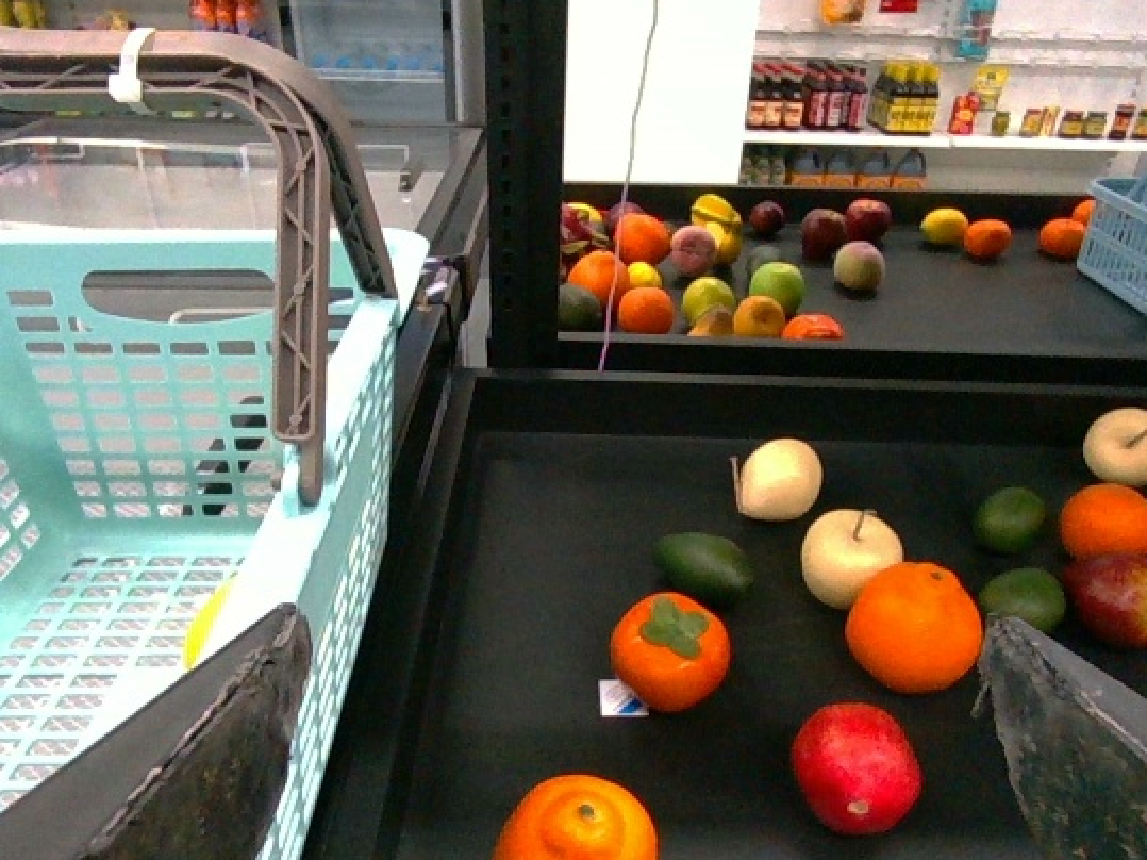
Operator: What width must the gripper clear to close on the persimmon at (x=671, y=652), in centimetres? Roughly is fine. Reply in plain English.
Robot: The width of the persimmon at (x=671, y=652) is 8 centimetres.
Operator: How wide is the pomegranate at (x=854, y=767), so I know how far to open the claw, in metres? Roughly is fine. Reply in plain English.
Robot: A gripper closing on the pomegranate at (x=854, y=767) needs an opening of about 0.07 metres.
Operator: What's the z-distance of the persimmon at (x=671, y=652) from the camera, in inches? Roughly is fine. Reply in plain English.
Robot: Measured from the camera, the persimmon at (x=671, y=652) is 23 inches away.
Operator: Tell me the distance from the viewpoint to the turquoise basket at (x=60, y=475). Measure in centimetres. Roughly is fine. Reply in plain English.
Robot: The distance between the lens and the turquoise basket at (x=60, y=475) is 51 centimetres.
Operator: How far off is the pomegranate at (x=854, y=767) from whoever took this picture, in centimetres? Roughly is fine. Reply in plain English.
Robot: Measured from the camera, the pomegranate at (x=854, y=767) is 51 centimetres away.
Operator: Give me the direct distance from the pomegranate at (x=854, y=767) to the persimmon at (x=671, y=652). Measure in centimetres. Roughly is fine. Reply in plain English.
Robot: The estimated distance from the persimmon at (x=671, y=652) to the pomegranate at (x=854, y=767) is 14 centimetres.
